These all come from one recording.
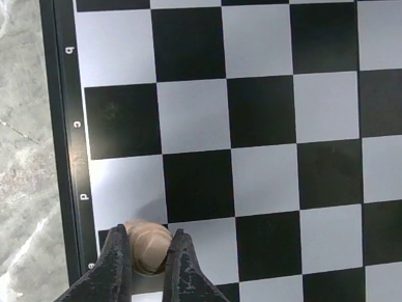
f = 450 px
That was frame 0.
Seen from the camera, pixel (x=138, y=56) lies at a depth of 198 millimetres.
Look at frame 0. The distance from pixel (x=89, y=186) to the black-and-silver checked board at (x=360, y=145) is 129 millimetres.
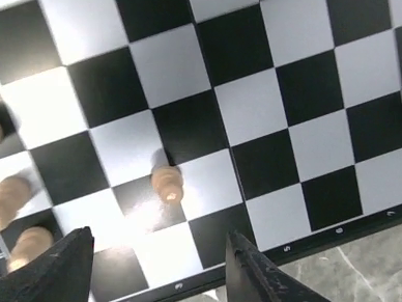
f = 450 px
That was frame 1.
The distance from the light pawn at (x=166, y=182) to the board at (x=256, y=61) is 74 millimetres.
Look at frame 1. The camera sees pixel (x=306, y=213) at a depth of 250 millimetres.
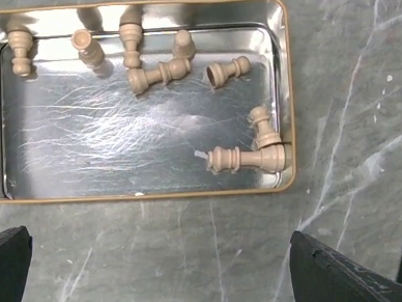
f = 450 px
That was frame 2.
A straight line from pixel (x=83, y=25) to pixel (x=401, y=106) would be 219 millimetres long.
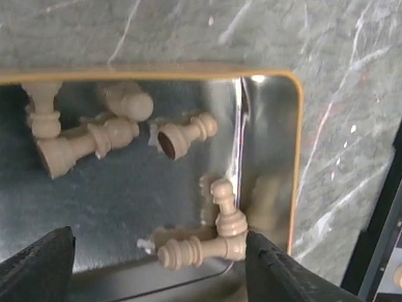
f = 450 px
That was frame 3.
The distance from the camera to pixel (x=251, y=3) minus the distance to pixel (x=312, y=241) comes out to -55 millimetres.
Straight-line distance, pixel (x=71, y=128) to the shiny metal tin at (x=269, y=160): 94 millimetres.
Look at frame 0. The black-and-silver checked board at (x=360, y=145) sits 219 millimetres from the camera.
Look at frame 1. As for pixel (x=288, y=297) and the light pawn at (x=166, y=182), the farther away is the light pawn at (x=166, y=182).
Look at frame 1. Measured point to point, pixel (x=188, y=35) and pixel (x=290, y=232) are 119 millimetres apart.
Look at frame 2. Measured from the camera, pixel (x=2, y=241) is 123 millimetres away.
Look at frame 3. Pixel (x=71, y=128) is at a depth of 193 millimetres.
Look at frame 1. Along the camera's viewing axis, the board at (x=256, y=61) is 225 millimetres out.
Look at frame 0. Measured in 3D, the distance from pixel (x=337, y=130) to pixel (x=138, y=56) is 98 millimetres.
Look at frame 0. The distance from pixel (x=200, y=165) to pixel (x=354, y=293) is 101 millimetres.
